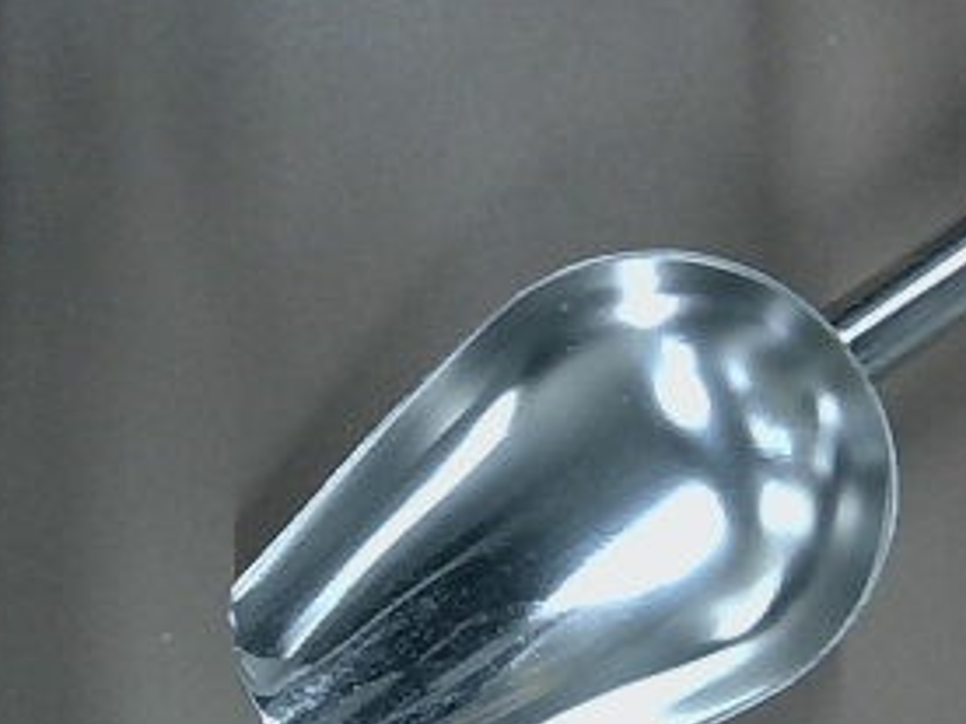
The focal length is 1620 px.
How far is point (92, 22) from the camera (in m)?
0.37
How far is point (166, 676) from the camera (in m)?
0.37
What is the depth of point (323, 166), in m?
0.37
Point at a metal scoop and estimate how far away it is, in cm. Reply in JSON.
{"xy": [575, 543], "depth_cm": 35.6}
